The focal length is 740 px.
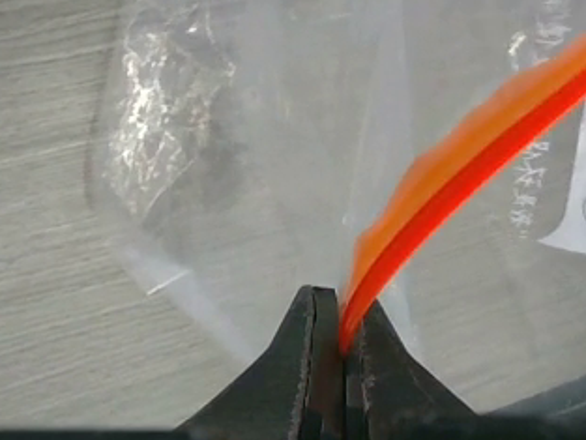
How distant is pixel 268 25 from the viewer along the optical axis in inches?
12.10

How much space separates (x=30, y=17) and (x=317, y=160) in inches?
5.26

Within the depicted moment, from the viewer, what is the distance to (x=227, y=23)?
30.1 cm

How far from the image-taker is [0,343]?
32.1cm

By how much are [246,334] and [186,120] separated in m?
0.114

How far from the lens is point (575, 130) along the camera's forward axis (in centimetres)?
39.2

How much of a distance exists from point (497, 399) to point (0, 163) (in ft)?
1.067

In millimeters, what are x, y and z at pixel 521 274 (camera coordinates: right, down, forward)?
(134, 32, 423)

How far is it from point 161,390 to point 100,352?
39 mm

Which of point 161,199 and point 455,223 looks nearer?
point 161,199

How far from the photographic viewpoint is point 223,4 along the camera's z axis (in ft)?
0.977

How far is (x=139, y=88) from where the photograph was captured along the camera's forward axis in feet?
0.983

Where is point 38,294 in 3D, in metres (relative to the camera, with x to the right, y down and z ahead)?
(-0.107, 0.032, 0.319)

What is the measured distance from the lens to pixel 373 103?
339 mm

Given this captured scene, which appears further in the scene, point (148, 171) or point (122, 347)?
point (122, 347)

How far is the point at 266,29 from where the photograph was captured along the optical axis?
308 mm

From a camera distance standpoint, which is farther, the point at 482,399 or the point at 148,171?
the point at 482,399
